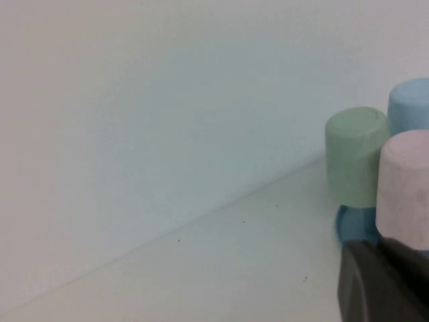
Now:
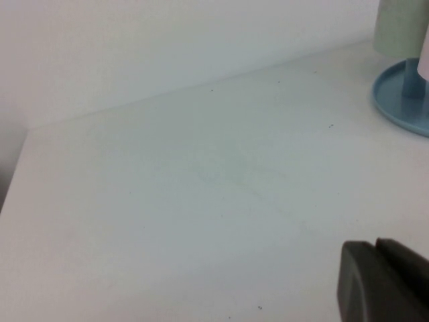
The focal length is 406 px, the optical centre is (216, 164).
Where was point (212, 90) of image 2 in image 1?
[183, 254]
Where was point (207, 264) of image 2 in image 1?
out of view
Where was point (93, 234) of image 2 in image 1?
out of view
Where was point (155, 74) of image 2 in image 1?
[124, 250]
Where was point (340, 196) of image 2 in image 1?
out of view
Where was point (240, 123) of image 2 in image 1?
[220, 296]
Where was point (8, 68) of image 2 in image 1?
out of view
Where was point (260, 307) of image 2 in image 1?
out of view
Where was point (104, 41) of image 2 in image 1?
[66, 237]
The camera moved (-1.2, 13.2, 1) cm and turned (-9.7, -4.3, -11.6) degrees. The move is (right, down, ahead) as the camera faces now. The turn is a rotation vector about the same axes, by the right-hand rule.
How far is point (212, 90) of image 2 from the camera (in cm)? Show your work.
In image 1: (183, 254)
Lens distortion: small
With the camera's turn undone = (183, 254) rotated by (9.7, 4.3, 11.6) degrees = (204, 179)
Disparity in y = 179 - 90 = 89 px
Pixels from centre = 179 - 164 = 15 px
Depth = (focal length * move down - pixels from centre * move ahead) / disparity = (406 * 13.2 - 15 * 1) / 89 = (5359.2 - 15) / 89 = 5344.2 / 89 = 60.0 cm
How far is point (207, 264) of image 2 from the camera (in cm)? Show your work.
In image 1: out of view, so can't triangulate
Depth by eye ~ 35.7 cm
